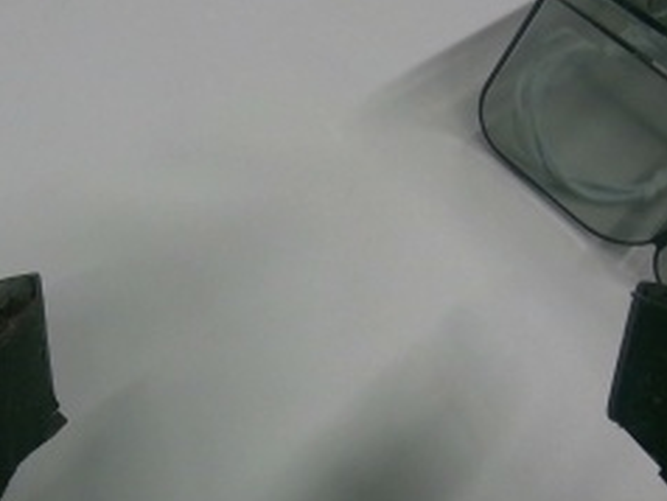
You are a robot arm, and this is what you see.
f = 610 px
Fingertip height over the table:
1.7 cm.
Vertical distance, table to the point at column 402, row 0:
0.0 cm.
